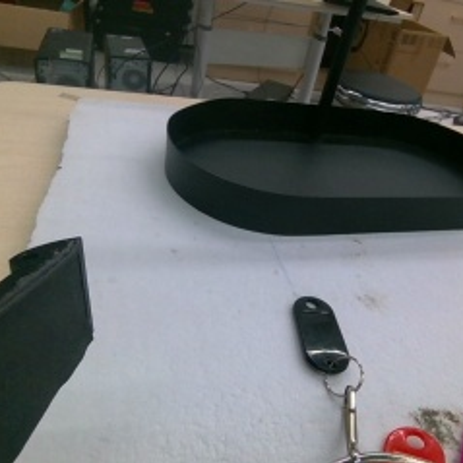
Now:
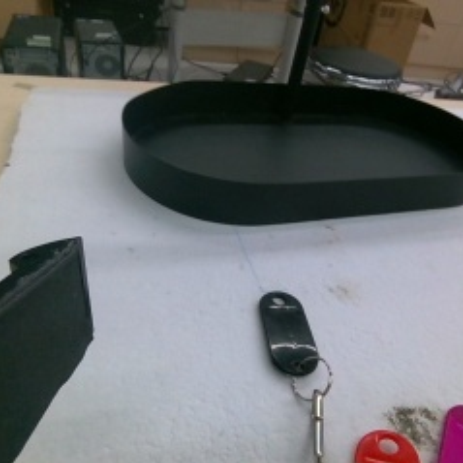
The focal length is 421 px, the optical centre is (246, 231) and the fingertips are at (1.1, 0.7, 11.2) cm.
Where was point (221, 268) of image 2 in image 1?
[257, 272]
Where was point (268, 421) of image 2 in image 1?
[302, 412]
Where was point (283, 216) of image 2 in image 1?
[315, 227]
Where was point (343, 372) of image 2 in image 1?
[372, 374]
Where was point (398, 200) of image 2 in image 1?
[422, 219]
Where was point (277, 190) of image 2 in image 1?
[311, 203]
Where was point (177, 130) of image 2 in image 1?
[214, 144]
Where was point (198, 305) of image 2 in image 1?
[237, 304]
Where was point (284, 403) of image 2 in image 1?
[317, 397]
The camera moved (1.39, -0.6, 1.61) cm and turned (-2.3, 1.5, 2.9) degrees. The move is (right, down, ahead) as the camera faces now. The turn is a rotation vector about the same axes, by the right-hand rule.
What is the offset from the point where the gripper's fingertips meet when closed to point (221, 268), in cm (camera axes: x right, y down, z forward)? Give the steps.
Match in image 1: (257, 272)
Lens distortion: small
Corrected for the turn = (257, 272) rotated by (2.3, -1.5, -2.9) degrees = (248, 255)
Shift in x = 248 − 221 = 27 px
Pixels from centre = 248 − 246 = 2 px
Depth = (focal length × move right − pixels from centre × move ahead) / shift = (421 × 1.39 − 2 × 1.61) / 27 = (585.19 − 3.22) / 27 = 581.97 / 27 = 21.6 cm
Right of the camera = (x − centre x) × depth / focal length = (221 − 246) × 21.6 / 421 = -1.3 cm
Down from the camera = (y − centre y) × depth / focal length = (268 − 231) × 21.6 / 421 = 1.9 cm
From the fingertips = (right, down, depth) − fingertips = (-1.3, 1.9, 21.6) − (1.1, 0.7, 11.2) = (-2.4, 1.2, 10.4) cm
Between the fingers? no
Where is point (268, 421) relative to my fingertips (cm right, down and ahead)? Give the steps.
Match in image 1: (302, 412)
Lens distortion: small
Corrected for the turn = (302, 412) rotated by (2.3, -1.5, -2.9) degrees = (298, 389)
Shift in y = 389 − 421 = -32 px
Pixels from centre = 389 − 231 = 158 px
Depth = (focal length × move down − pixels from centre × move ahead) / shift = (421 × (-0.6) − 158 × 1.61) / (-32) = (-252.6 − 254.38) / (-32) = -506.98 / (-32) = 15.8 cm
Right of the camera = (x − centre x) × depth / focal length = (268 − 246) × 15.8 / 421 = 0.8 cm
Down from the camera = (y − centre y) × depth / focal length = (421 − 231) × 15.8 / 421 = 7.1 cm
From the fingertips = (right, down, depth) − fingertips = (0.8, 7.1, 15.8) − (1.1, 0.7, 11.2) = (-0.3, 6.4, 4.6) cm
Between the fingers? no
